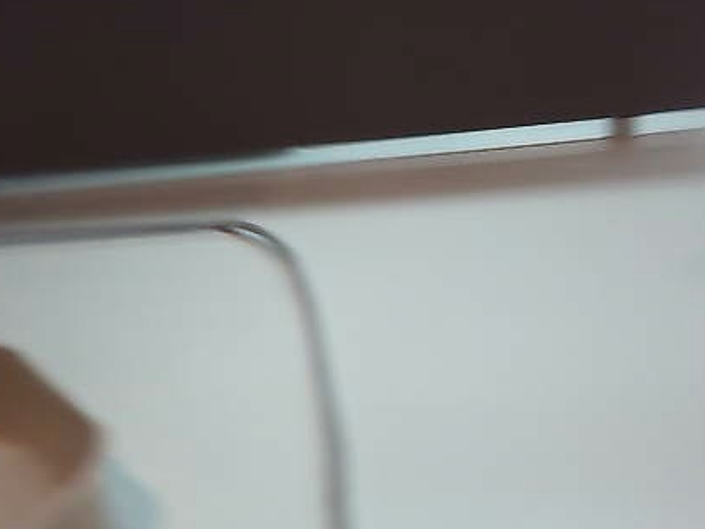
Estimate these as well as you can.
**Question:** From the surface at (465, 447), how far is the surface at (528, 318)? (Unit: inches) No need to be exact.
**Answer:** Best guess: 4 in.

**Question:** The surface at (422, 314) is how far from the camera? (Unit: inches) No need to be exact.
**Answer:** Around 18 in.

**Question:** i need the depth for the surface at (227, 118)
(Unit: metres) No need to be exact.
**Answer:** Close to 0.69 m.

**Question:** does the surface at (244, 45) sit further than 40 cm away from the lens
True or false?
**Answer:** True.

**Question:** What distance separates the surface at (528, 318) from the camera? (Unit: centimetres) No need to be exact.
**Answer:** Maybe 42 cm.

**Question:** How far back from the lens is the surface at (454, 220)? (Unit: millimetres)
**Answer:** 551 mm, roughly.

